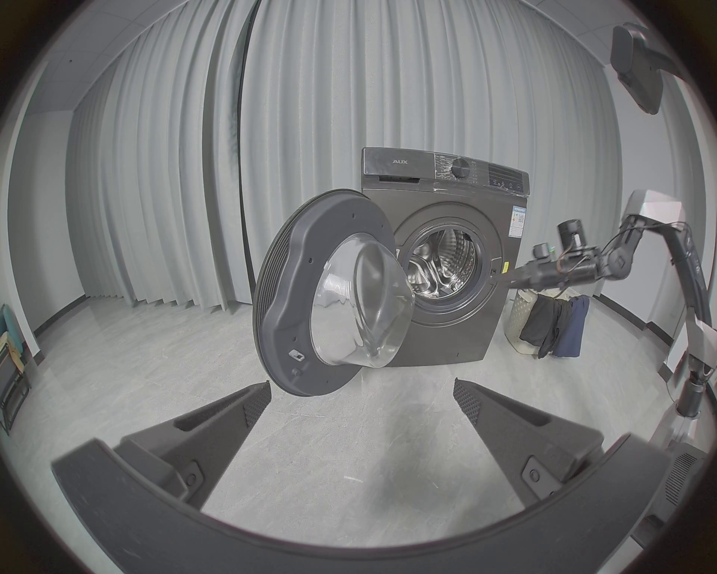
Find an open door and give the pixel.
(313,298)

